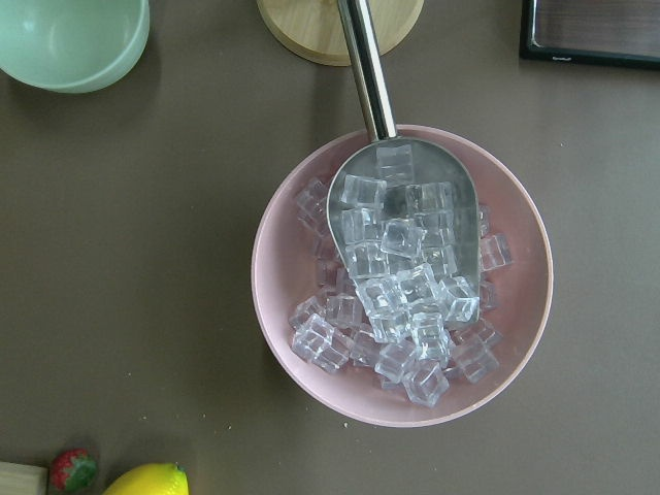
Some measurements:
### I'd like the distance from the camera to the spot at (481, 299). Measure in cm. Answer in JSON.
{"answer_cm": 36.4}

### How far off is the spot at (240, 447) from the spot at (323, 283)? Measure in cm. Answer in JSON.
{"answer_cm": 15.8}

### depth of the spot at (287, 76)
Measure in cm. Answer in JSON.
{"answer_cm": 42.0}

